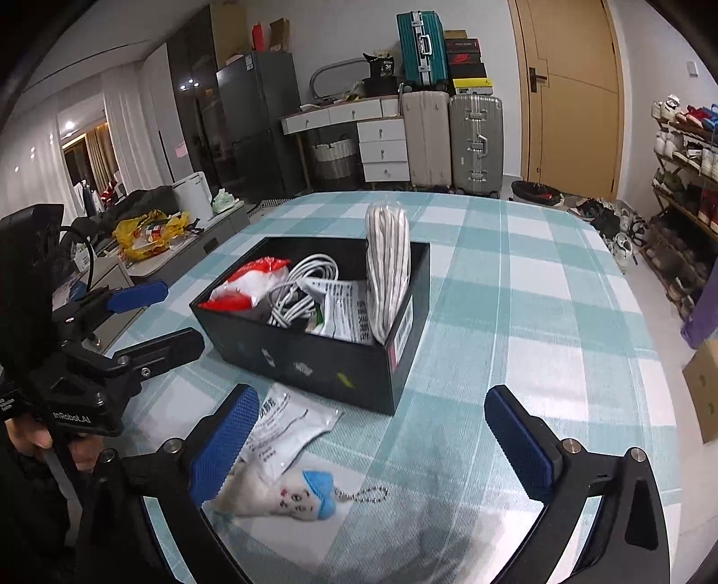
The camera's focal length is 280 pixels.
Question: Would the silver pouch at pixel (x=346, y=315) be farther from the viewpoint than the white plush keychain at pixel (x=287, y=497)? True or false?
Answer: True

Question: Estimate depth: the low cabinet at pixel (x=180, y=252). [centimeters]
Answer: 80.1 cm

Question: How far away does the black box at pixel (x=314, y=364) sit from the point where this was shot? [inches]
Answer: 6.9 in

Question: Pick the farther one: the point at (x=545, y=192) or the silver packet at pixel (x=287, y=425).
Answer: The point at (x=545, y=192)

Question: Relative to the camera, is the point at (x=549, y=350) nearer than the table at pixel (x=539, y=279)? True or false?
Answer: True

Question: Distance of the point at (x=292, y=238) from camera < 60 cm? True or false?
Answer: True

